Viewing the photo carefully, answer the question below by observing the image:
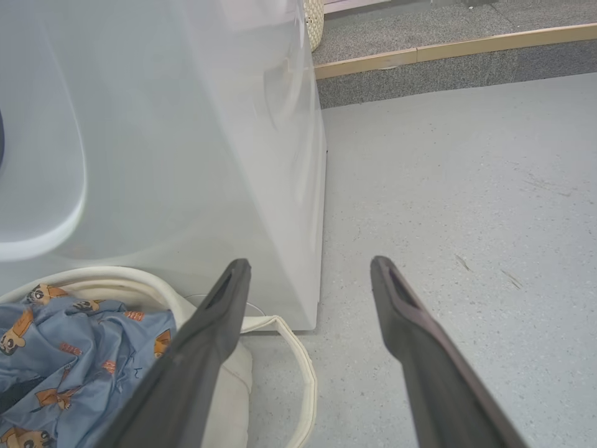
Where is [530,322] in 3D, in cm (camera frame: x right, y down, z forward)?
(31.9, 13.5, 40.5)

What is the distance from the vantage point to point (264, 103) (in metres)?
0.265

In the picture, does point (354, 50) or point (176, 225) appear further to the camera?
point (354, 50)

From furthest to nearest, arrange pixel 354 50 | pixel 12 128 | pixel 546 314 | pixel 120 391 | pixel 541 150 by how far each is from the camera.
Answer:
pixel 354 50 → pixel 541 150 → pixel 546 314 → pixel 120 391 → pixel 12 128

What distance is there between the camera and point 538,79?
751mm

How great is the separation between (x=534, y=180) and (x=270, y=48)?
556 mm

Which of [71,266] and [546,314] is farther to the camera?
[546,314]

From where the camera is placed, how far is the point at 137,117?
18.7 centimetres

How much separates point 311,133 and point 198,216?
0.303 meters

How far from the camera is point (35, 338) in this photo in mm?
270

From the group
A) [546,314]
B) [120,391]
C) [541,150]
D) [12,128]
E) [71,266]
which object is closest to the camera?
[12,128]

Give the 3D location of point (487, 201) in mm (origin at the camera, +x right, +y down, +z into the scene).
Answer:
(350, -41, 553)

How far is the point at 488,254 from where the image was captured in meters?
0.487

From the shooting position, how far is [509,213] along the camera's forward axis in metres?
0.528

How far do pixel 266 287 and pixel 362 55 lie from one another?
0.677 m

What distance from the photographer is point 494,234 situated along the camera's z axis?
19.99 inches

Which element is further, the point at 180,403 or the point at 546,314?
the point at 546,314

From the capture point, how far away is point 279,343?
443 mm

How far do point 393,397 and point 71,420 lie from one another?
1.112ft

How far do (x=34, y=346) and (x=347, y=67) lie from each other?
0.787m

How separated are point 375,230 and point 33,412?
49.5cm

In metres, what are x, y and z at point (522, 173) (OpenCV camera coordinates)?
(0.438, -0.098, 0.579)

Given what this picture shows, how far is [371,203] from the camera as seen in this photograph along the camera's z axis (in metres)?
0.600
